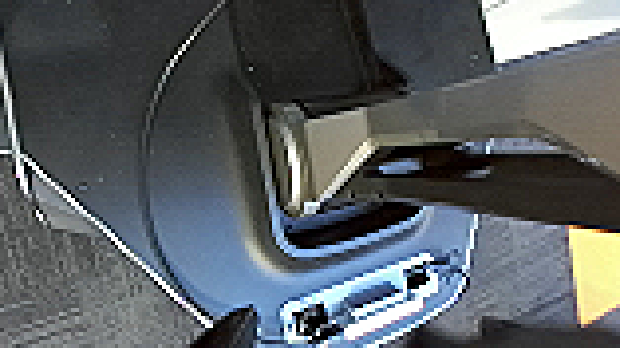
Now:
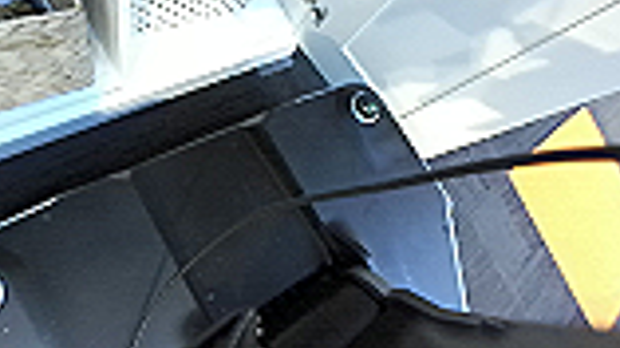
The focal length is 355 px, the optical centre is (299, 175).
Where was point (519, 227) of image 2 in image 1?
hidden
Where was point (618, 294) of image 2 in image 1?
[617, 295]
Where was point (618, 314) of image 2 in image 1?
[609, 311]
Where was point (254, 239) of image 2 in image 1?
[304, 40]
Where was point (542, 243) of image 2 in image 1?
hidden
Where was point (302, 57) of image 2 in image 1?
out of view
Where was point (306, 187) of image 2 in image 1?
[369, 10]
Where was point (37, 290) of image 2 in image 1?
out of view
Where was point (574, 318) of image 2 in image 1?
[566, 295]
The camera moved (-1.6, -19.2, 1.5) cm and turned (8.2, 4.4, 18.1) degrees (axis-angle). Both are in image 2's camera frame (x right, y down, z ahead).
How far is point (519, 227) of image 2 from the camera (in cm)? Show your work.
Same point in image 1: hidden, so can't triangulate
Estimated depth ≈ 112.7 cm
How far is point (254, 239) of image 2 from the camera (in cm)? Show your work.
Same point in image 1: (304, 40)
Lens distortion: small
Without the rotation = (304, 40) rotated by (-8.2, -4.4, -18.1) degrees = (245, 103)
Parallax in y = 103 − 239 = -136 px
Pixels from centre = 103 − 175 = -72 px
Depth = (focal length × move down − pixels from centre × move ahead) / parallax = (355 × (-19.2) − (-72) × 1.5) / (-136) = (-6816 − (-108)) / (-136) = -6708 / (-136) = 49.3 cm
